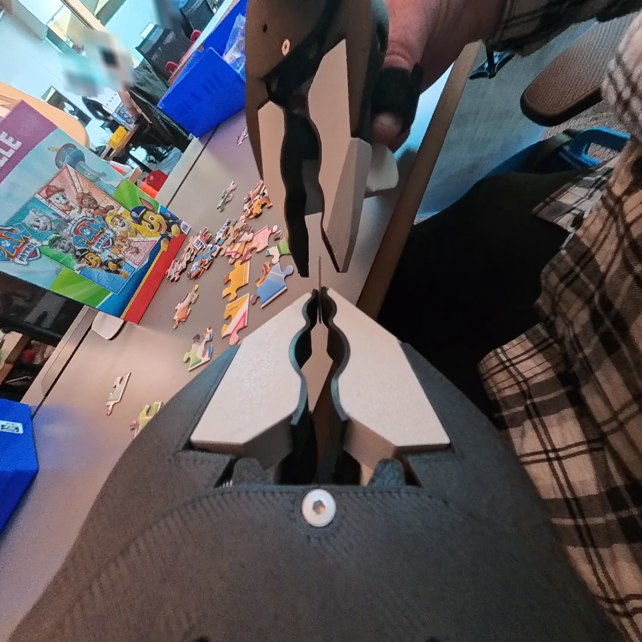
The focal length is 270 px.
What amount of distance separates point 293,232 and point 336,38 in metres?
0.089

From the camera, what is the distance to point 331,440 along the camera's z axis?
0.560 ft

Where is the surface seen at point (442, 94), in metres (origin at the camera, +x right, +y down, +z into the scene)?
(0.104, -0.193, 0.229)

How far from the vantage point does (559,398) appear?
187 mm

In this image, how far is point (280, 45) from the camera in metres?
0.140

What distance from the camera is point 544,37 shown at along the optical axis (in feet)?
0.610

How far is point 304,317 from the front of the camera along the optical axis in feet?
0.360

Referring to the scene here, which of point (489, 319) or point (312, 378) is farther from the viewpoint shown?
point (489, 319)

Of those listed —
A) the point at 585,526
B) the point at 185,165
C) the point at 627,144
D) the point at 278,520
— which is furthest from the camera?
the point at 185,165

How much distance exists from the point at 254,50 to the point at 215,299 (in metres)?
0.210

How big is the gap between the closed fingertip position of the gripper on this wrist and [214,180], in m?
0.455

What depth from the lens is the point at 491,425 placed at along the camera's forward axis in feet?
0.222

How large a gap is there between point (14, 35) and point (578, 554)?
8292mm

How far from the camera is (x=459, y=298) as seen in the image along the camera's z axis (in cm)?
27.5

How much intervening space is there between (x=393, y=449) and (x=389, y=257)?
16.1 centimetres

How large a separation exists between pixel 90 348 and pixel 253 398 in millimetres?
565

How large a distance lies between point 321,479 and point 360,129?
0.190 meters

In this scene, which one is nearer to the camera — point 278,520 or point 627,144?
point 278,520

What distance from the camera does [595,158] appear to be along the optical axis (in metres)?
0.614

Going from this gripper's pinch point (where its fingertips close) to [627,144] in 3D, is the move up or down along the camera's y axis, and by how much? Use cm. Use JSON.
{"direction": "up", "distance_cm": 5.6}

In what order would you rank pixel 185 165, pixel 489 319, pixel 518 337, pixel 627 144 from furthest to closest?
pixel 185 165 → pixel 489 319 → pixel 518 337 → pixel 627 144

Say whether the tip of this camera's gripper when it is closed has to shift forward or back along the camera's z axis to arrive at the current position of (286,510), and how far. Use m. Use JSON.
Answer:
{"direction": "back", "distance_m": 0.103}

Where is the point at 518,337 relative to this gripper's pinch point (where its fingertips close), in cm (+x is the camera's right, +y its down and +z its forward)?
(16.2, 2.9, 7.0)

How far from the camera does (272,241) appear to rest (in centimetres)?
28.4

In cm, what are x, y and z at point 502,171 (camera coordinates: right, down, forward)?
(49.1, -40.6, 72.9)

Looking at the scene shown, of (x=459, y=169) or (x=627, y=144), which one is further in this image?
(x=459, y=169)

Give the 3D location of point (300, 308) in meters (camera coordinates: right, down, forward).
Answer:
(-0.009, -0.005, 0.115)
